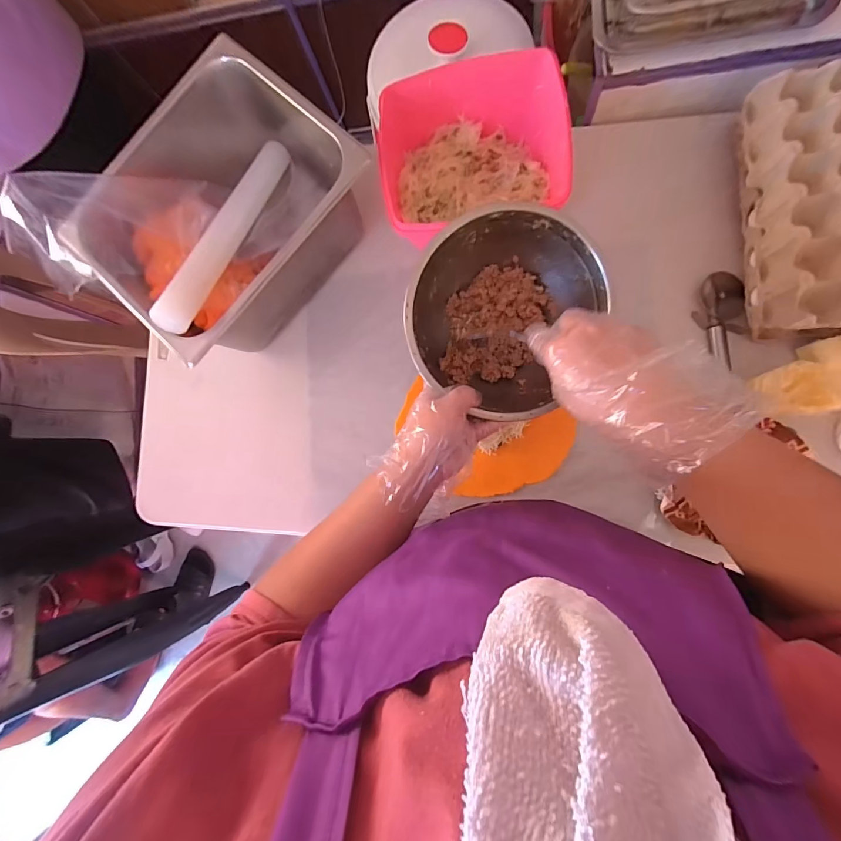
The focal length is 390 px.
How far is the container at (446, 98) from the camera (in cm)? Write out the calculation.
Edges: (378, 171), (569, 116)
Actual size ≈ 25.3 cm
Size in pixels = sqrt((569 - 378)^2 + (171 - 116)^2) = 199 px
Distance from the camera = focal length * actual size / size in pixels = 390 * 25.3 / 199 = 49.6 cm
